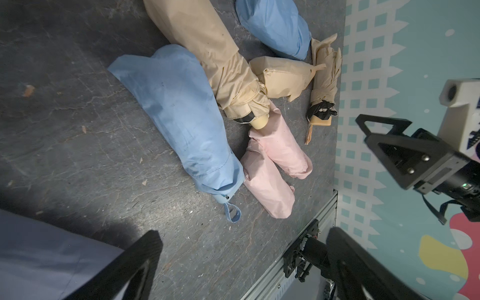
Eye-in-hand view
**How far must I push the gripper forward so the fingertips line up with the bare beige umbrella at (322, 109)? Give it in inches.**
The bare beige umbrella at (322, 109) is 13.6in ahead.

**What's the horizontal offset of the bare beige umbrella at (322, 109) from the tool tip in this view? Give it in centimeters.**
Roughly 19.9cm to the right for the bare beige umbrella at (322, 109).

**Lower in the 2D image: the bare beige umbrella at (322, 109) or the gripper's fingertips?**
In the 2D image, the gripper's fingertips appear lower than the bare beige umbrella at (322, 109).

